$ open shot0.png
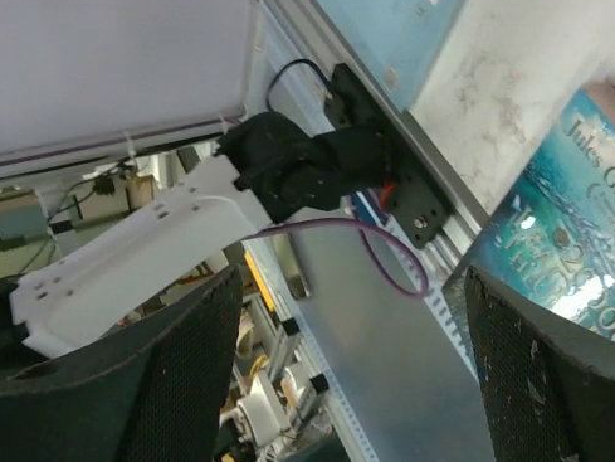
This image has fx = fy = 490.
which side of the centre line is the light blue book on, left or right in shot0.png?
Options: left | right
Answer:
right
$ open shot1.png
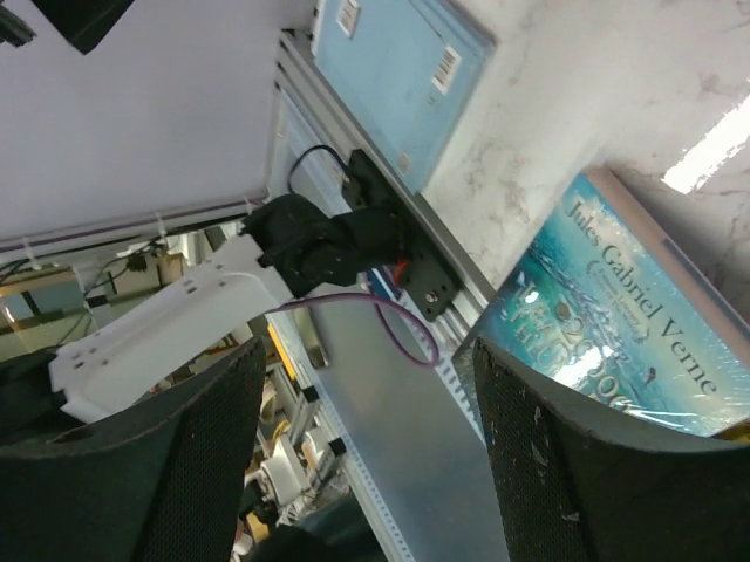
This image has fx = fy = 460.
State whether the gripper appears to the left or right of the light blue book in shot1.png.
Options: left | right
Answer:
left
